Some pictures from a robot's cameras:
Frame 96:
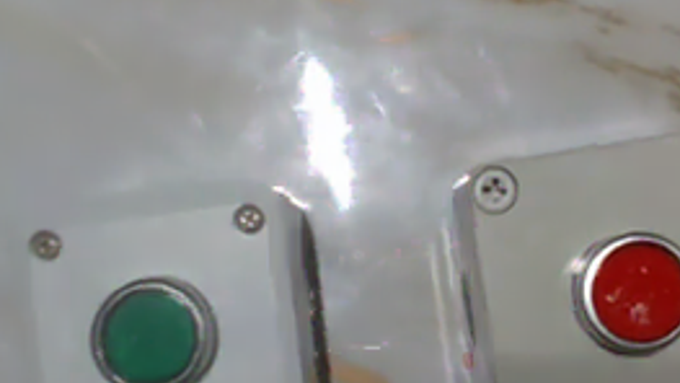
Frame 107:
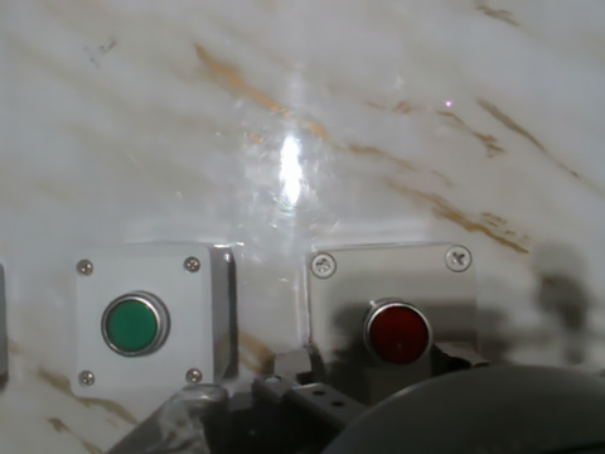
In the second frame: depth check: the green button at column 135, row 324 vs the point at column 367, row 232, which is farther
point at column 367, row 232
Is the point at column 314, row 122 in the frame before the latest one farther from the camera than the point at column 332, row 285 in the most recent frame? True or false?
True.
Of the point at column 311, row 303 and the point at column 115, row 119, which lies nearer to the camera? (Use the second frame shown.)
point at column 311, row 303
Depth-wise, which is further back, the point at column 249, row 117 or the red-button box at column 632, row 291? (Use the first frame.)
point at column 249, row 117
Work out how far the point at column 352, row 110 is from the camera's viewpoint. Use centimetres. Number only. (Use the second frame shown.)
34.5
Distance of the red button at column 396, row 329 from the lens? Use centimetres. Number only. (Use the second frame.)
24.5
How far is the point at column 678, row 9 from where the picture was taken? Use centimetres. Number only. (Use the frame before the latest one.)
35.4
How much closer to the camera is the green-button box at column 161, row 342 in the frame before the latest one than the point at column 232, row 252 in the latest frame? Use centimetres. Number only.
5.6
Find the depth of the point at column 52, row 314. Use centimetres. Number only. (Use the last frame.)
34.3
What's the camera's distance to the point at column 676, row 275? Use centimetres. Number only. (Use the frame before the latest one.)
26.6
